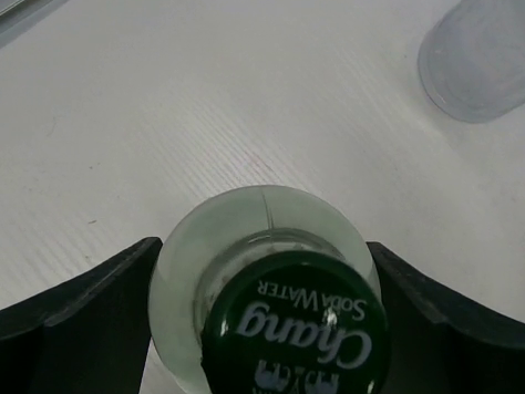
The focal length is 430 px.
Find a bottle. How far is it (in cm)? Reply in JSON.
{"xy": [267, 318], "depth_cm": 7.2}
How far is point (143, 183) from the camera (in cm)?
22.3
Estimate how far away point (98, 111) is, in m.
0.225
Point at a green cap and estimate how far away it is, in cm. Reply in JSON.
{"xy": [297, 334], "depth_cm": 7.2}
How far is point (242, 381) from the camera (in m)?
0.071
